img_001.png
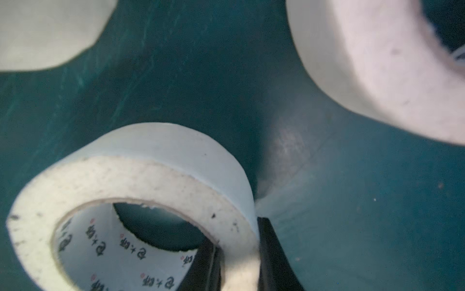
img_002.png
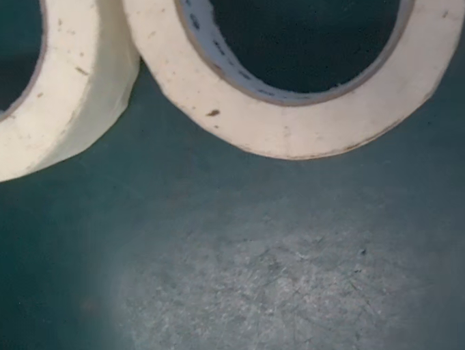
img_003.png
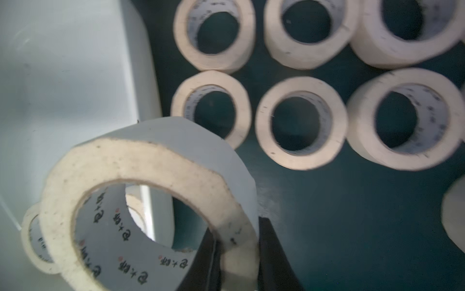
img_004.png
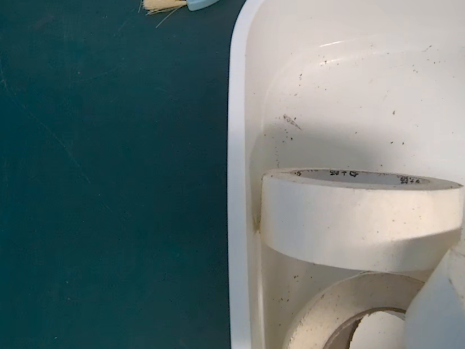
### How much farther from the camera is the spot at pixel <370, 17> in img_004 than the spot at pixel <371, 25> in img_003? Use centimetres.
7.8cm.

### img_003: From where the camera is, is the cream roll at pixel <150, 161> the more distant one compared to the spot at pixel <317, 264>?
Nope.

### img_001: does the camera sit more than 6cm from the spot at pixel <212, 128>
Yep.

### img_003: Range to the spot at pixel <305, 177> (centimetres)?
25.0cm.

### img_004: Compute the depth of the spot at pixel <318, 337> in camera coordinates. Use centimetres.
19.4cm.

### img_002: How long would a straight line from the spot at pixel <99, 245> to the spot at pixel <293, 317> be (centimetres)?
9.6cm.

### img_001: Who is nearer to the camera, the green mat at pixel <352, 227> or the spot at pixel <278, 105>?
The spot at pixel <278, 105>.

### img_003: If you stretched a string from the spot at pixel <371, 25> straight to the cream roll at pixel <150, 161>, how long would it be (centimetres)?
28.2cm.

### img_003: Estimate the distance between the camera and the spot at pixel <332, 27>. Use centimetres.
23.4cm.

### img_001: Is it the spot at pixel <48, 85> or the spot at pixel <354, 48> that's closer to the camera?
The spot at pixel <354, 48>.

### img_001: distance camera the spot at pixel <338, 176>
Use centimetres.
10.0cm.

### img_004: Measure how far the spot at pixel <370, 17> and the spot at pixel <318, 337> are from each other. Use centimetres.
21.9cm.

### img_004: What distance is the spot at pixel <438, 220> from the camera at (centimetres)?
16.9cm.

